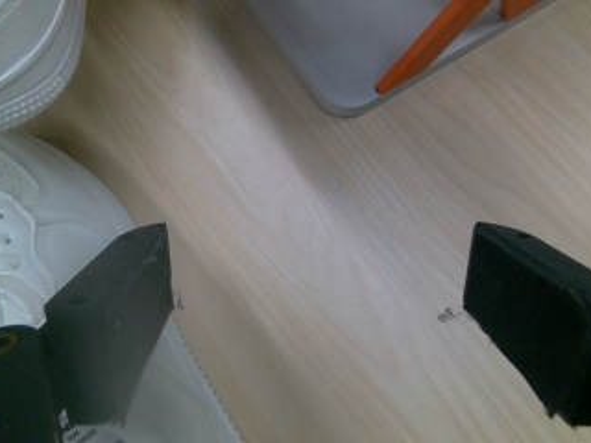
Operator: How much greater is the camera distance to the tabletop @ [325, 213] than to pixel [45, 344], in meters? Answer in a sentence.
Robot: The tabletop @ [325, 213] sits deeper in the scene than pixel [45, 344], by 0.187 metres.
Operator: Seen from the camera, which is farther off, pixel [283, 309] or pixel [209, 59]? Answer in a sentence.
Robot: Between pixel [283, 309] and pixel [209, 59], the greater distance from the camera belongs to pixel [209, 59].
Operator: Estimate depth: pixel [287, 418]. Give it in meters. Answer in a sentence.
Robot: The estimated depth of pixel [287, 418] from the camera is 0.220 metres.
